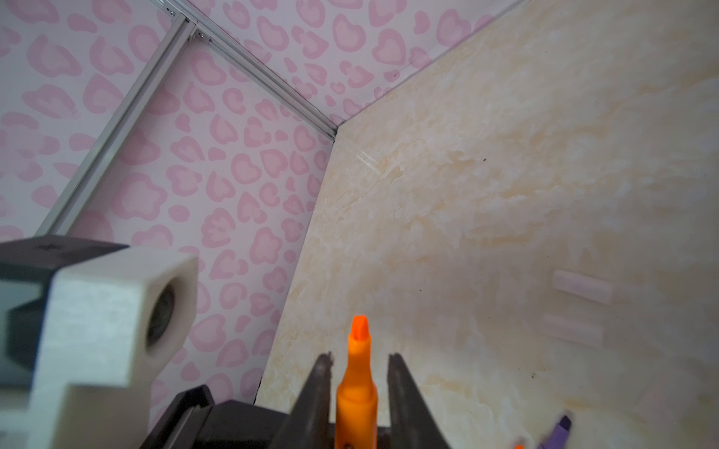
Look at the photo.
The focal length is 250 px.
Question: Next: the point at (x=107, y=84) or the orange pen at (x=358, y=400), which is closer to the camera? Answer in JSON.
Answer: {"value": "orange pen at (x=358, y=400)"}

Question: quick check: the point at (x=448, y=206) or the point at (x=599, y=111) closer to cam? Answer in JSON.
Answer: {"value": "point at (x=599, y=111)"}

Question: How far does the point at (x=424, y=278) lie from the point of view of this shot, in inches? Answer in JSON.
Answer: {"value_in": 12.5}

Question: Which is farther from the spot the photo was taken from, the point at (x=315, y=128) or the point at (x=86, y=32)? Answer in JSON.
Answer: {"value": "point at (x=315, y=128)"}

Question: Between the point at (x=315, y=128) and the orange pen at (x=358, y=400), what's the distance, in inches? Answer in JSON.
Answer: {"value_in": 30.0}

